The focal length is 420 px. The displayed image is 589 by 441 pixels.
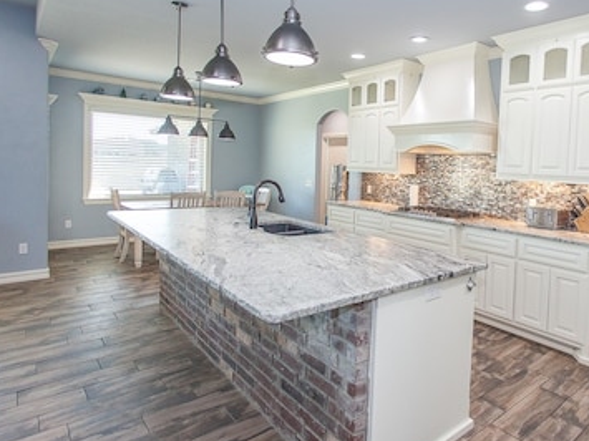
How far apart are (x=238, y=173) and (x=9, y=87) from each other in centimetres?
389

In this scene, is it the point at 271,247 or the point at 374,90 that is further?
the point at 374,90

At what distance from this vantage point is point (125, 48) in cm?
500

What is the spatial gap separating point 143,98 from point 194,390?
5560mm

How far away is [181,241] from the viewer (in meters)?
2.62

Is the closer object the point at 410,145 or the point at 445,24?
the point at 445,24

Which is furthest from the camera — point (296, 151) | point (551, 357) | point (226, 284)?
point (296, 151)

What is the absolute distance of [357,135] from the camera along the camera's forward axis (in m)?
5.19

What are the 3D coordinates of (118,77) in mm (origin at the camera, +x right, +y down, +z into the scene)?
(-2539, -2214, 6840)

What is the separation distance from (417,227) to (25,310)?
3.54m

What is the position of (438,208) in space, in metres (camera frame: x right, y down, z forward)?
(1.66, -0.15, 4.53)

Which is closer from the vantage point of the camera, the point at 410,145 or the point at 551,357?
the point at 551,357

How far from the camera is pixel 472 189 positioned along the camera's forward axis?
13.7 ft

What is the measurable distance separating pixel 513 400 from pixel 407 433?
3.11 feet

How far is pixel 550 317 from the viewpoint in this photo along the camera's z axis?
2.97 meters

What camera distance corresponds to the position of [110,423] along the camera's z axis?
8.37ft

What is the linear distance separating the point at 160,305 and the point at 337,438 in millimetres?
2698

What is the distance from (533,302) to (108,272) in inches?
182

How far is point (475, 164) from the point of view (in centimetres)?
412

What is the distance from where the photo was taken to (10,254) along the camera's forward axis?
5.06m

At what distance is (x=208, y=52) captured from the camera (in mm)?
4720

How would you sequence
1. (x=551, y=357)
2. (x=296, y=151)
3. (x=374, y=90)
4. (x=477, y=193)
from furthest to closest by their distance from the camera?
1. (x=296, y=151)
2. (x=374, y=90)
3. (x=477, y=193)
4. (x=551, y=357)

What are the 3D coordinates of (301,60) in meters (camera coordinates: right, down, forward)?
(0.05, -0.81, 2.08)
